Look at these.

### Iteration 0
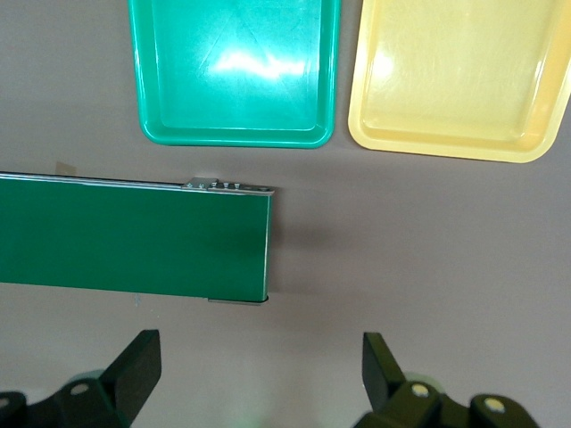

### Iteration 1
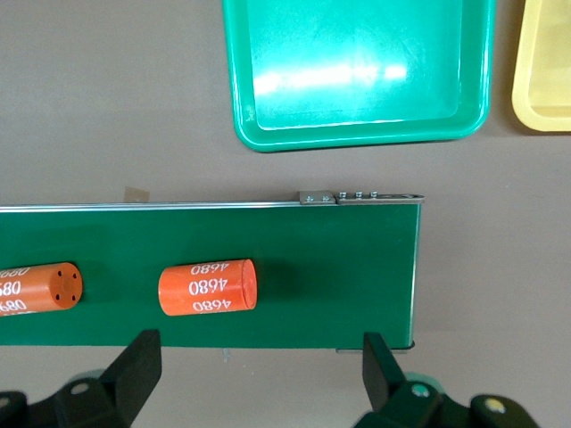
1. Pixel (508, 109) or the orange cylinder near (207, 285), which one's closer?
Looks like the orange cylinder near (207, 285).
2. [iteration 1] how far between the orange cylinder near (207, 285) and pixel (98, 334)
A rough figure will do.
It's about 16 cm.
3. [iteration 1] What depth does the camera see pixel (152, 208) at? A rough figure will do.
Its depth is about 33 cm.
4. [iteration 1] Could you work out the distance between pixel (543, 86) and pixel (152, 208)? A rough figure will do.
Estimated: 41 cm.
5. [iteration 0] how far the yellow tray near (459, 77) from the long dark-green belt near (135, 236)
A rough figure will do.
My estimate is 47 cm.
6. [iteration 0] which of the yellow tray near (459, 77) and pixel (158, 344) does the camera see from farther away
The yellow tray near (459, 77), it's more distant.
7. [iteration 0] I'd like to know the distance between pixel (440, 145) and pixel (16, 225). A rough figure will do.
About 56 cm.
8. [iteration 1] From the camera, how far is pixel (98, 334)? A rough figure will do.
About 36 cm.
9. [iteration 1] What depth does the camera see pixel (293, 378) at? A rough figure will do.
44 cm.
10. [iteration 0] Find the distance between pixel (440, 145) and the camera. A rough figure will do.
About 44 cm.
